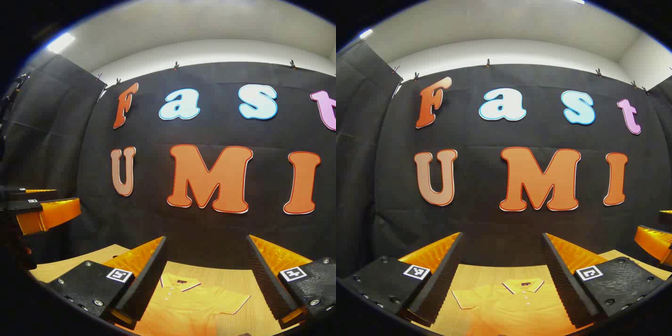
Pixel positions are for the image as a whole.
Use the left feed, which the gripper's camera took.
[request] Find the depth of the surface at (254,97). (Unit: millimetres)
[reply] It's 575 millimetres away.
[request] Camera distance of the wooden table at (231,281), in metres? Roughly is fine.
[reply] 0.44 metres, roughly.
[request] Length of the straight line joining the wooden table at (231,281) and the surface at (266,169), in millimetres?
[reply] Around 590 millimetres.
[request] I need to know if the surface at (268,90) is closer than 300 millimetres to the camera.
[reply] No
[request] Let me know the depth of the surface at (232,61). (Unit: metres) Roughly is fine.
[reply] Its depth is about 0.65 metres.
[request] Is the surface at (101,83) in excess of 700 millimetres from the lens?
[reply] Yes
